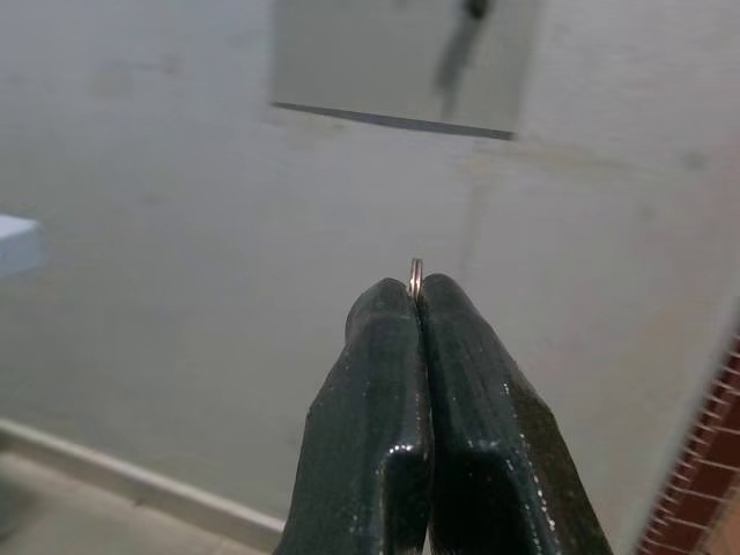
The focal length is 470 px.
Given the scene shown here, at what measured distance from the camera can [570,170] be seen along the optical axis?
0.496m

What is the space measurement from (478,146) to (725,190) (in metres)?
0.248

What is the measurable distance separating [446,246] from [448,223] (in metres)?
0.029

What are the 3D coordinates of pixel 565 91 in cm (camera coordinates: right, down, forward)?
(19.8, -18.1, 47.0)

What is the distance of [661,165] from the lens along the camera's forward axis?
47.2cm

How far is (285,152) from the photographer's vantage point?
1.918 feet

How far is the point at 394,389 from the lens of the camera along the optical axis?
2.45 inches

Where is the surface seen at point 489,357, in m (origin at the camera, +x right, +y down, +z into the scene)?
(0.017, 0.012, 0.067)

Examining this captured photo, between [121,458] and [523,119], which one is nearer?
[523,119]

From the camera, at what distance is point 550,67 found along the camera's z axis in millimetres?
465

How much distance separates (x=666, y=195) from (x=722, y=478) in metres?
0.348

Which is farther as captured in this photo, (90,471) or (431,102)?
(90,471)

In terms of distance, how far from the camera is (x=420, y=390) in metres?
0.064

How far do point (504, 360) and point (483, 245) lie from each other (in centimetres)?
50.0

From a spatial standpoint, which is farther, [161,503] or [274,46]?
[161,503]

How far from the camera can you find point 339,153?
0.564 meters

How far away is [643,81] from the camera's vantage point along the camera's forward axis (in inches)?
17.72
